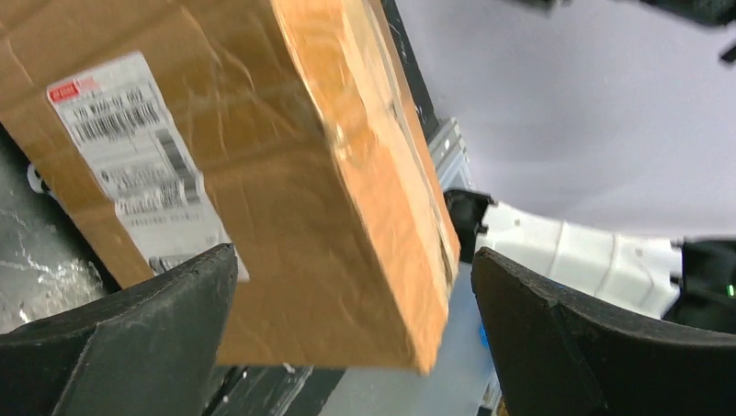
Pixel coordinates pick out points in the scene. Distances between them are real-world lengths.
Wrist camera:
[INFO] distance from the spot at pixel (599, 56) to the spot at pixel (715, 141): 0.201 m
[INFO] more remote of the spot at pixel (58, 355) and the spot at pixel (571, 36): the spot at pixel (571, 36)
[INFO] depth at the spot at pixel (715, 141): 0.557 m
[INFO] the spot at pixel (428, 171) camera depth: 0.258 m
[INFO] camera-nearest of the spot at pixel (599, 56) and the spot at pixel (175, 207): the spot at pixel (175, 207)
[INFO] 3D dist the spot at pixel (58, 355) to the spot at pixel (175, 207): 0.160 m
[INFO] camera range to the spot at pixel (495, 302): 0.126 m
